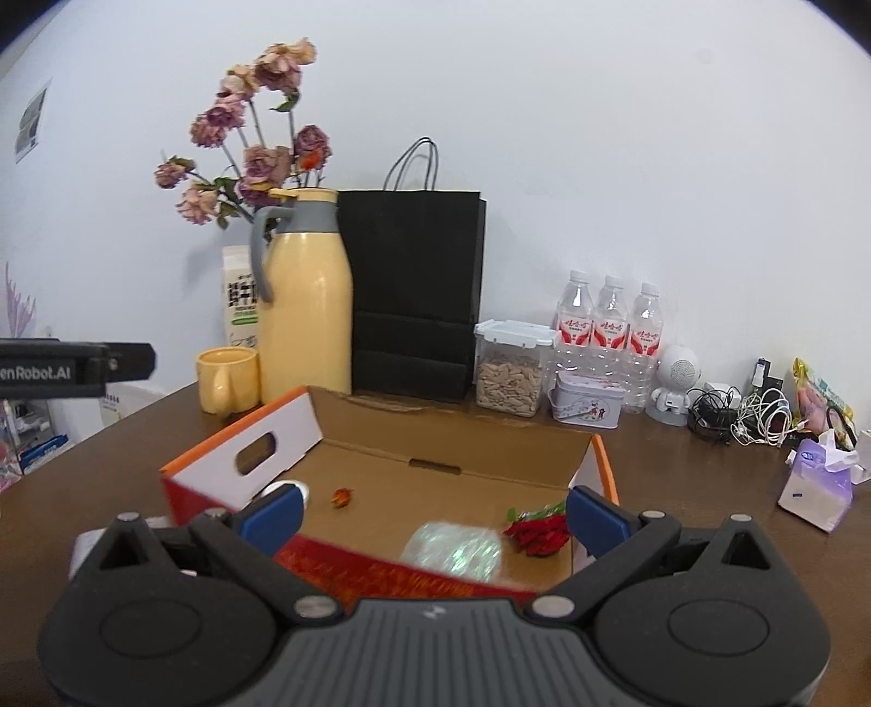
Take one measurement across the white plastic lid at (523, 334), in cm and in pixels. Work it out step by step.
Physical span ≈ 12.1 cm
Endpoints: (475, 327), (555, 340)
Span in pixels = √((555 − 475)² + (340 − 327)²) = 81 px
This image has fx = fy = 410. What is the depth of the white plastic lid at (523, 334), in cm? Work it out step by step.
Depth = focal length × physical span / span in pixels = 410 × 12.1 / 81 = 61.2 cm
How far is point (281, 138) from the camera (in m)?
0.68
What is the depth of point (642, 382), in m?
0.64
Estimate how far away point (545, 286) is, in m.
0.67
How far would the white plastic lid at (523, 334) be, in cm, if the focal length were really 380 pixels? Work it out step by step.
Depth = focal length × physical span / span in pixels = 380 × 12.1 / 81 = 56.8 cm
